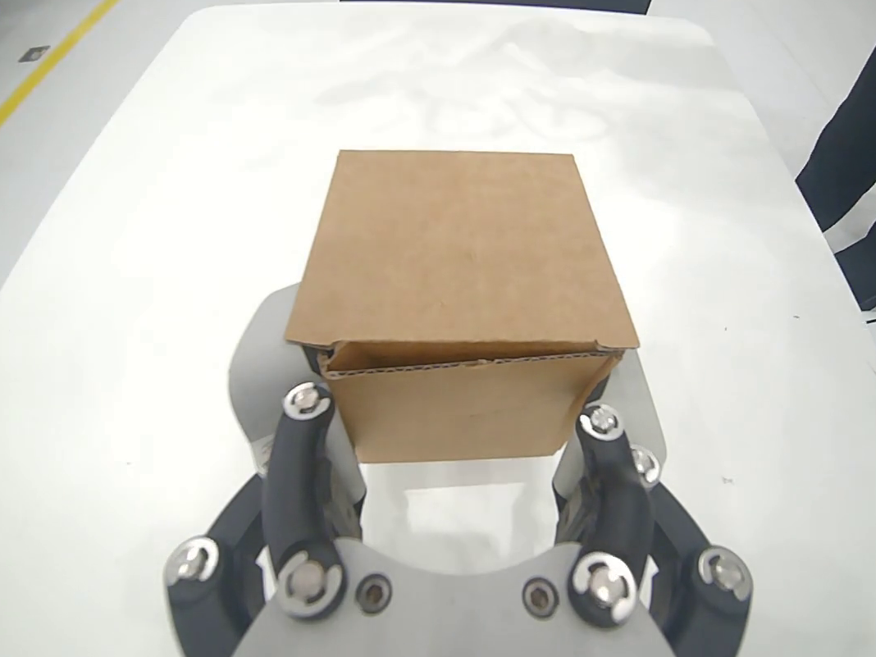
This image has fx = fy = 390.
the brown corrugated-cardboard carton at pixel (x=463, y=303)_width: 84 millimeters
